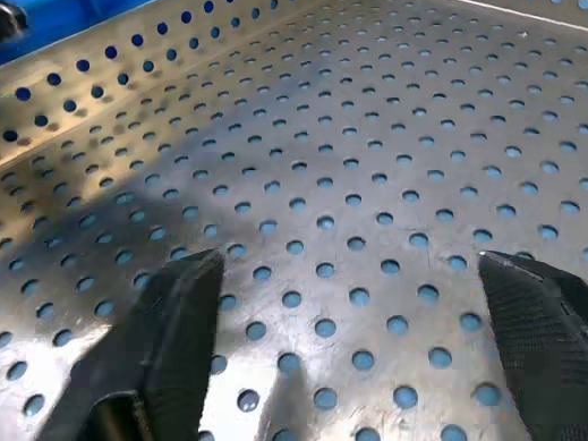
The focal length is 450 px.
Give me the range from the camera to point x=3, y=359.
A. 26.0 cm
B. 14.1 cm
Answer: B
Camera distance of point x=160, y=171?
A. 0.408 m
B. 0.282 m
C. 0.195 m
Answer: C
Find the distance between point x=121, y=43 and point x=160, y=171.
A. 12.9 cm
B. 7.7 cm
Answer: B
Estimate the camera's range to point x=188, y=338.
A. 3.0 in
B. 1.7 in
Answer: A
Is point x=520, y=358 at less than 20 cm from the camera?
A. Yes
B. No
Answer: A
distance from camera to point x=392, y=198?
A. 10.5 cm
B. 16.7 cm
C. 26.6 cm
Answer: B
